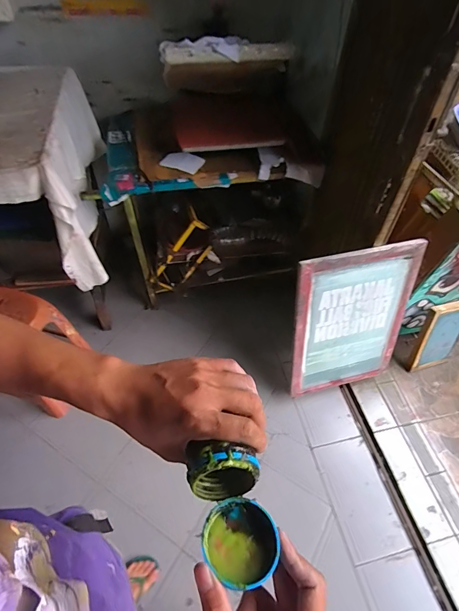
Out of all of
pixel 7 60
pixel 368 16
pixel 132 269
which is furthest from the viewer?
pixel 132 269

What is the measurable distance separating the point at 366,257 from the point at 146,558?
126.7cm

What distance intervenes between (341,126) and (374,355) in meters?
0.929

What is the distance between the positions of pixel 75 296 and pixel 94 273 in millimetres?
429

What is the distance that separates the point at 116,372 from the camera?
1.036 feet

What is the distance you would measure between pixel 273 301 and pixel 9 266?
1.238 m

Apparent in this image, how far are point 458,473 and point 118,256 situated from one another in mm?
2020

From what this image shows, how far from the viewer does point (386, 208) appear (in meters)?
1.104

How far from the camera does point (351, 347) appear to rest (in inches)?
56.38

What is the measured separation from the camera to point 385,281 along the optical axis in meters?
1.257

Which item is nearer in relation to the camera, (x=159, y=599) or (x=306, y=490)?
(x=159, y=599)

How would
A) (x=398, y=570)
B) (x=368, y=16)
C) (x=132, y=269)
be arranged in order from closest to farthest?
(x=368, y=16) < (x=398, y=570) < (x=132, y=269)

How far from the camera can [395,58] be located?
1.024 m

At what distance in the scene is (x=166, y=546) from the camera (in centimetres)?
125.4

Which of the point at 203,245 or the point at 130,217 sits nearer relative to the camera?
the point at 130,217

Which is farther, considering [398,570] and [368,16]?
[398,570]

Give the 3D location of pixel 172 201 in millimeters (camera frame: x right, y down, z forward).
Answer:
(-289, -534, 1773)

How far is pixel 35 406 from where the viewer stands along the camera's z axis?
1.478 m

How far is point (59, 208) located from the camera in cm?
104.8

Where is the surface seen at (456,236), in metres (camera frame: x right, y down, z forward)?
(0.783, -0.239, 1.199)

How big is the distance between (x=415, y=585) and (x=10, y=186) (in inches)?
71.58

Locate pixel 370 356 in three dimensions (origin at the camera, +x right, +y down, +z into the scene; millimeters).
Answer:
(608, 221, 1498)

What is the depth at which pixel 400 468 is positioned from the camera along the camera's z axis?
1.385 metres
